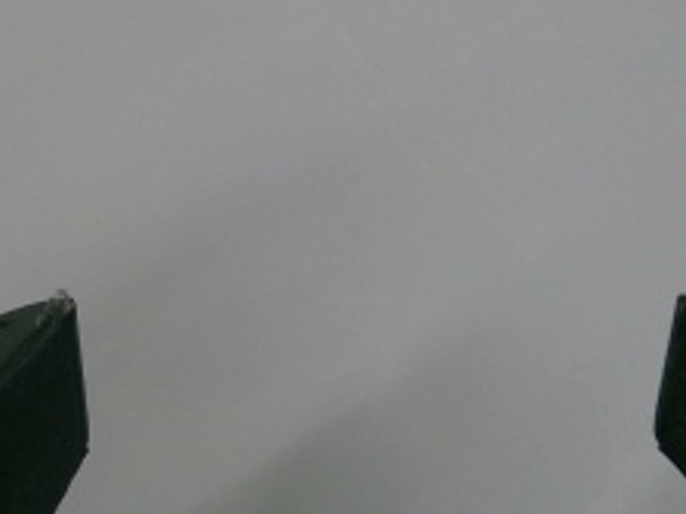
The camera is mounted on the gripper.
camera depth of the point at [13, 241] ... 181 millimeters.
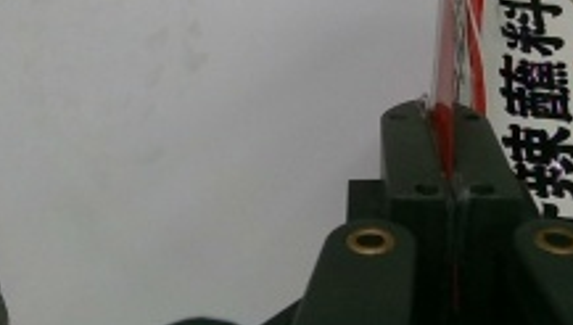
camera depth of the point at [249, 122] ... 280 millimeters.
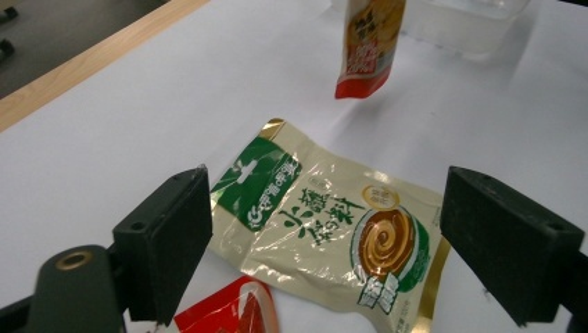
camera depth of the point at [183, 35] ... 391 millimeters.
